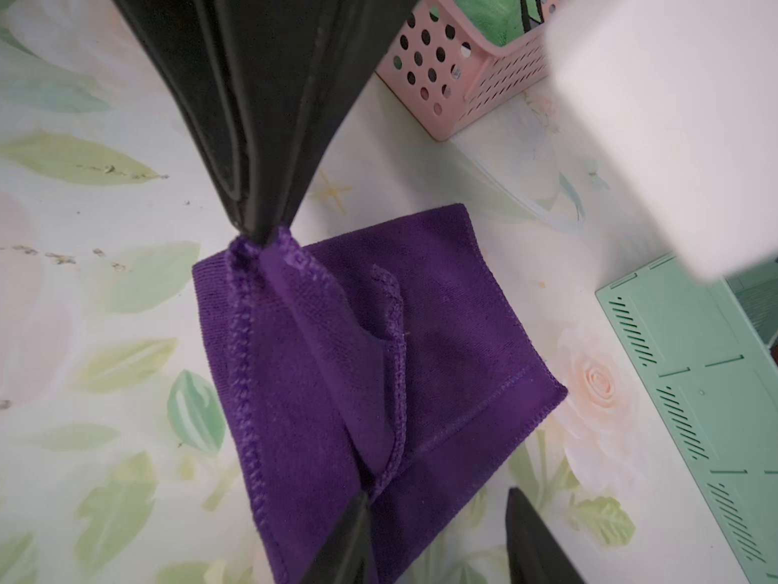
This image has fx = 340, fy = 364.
Operator: What's the distance from my viewpoint to the dishcloth at (453, 337)?
(1) 22.3 cm
(2) 14.6 cm
Robot: 1
Operator: left shift needed to align gripper with the dishcloth at (453, 337)?
(1) Yes
(2) No
Robot: 2
